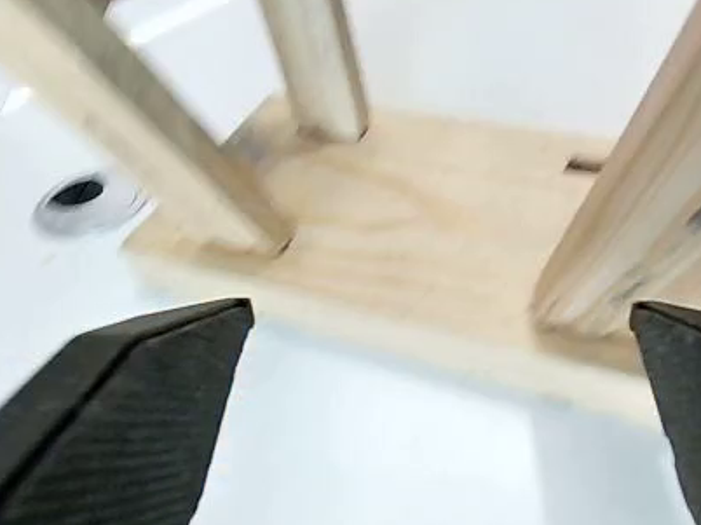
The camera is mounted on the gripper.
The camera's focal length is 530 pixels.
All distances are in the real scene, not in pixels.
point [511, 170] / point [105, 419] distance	207 mm.
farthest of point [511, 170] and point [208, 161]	Point [511, 170].
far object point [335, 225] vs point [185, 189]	Point [335, 225].
